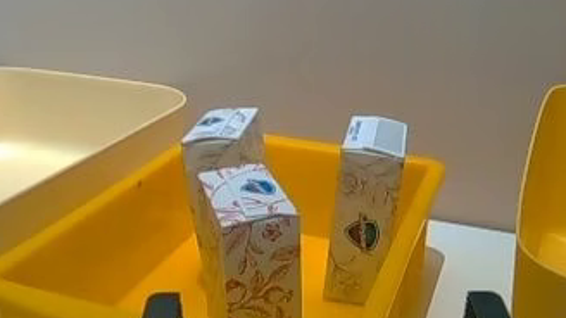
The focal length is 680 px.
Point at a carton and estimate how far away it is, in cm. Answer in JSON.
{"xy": [373, 151], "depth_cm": 37.2}
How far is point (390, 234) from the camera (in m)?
0.385
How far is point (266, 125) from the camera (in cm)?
56.4
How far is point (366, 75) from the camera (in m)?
0.518
